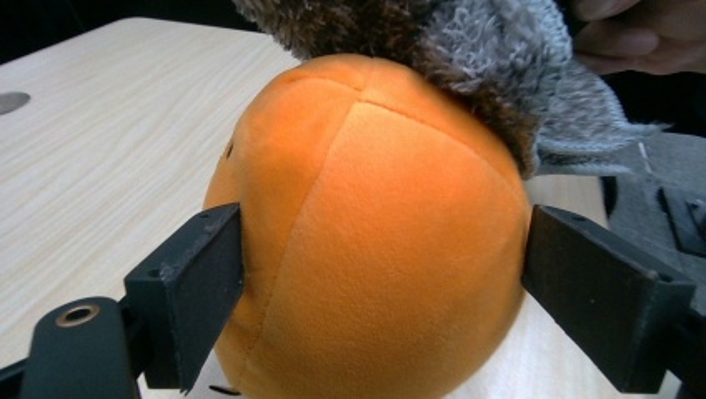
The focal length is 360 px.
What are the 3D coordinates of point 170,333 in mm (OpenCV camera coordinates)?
(-31, 23, 61)

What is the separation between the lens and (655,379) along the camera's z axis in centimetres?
6.6

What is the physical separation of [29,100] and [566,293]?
46.1cm

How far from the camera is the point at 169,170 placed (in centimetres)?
26.8

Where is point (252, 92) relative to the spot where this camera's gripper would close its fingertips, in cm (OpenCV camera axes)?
(-10.9, -11.4, 24.3)

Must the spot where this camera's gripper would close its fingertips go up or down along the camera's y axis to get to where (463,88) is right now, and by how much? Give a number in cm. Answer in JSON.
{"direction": "up", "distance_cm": 3.2}

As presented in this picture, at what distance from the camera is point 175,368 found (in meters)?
0.06

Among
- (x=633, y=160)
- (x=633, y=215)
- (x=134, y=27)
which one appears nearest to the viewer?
(x=134, y=27)

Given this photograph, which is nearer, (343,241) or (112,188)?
(343,241)

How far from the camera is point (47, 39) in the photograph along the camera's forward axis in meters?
1.39

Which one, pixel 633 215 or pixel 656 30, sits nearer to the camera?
pixel 656 30

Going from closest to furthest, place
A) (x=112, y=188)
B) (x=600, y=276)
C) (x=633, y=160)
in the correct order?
(x=600, y=276) → (x=112, y=188) → (x=633, y=160)

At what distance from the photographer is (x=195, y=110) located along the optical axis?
0.33 m

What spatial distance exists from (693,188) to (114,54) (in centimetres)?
166.0

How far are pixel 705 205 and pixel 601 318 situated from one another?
5.031ft

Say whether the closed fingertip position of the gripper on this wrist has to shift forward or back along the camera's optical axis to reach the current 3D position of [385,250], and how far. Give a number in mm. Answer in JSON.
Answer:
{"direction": "back", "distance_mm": 40}

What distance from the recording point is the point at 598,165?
0.14 m

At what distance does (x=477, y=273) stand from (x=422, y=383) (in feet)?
0.09

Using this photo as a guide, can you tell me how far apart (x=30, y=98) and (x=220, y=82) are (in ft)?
0.58

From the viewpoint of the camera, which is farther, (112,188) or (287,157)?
(112,188)

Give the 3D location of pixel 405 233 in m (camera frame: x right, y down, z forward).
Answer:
(0.011, 0.007, 0.074)

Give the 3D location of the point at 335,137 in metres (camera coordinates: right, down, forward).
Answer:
(-0.004, -0.013, 0.074)

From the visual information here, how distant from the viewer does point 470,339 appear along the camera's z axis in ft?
0.28

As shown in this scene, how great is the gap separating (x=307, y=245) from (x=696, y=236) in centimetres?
143.5

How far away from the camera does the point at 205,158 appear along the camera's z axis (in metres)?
0.28

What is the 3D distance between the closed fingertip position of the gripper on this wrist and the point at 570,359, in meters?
0.13

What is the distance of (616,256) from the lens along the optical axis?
2.68 inches
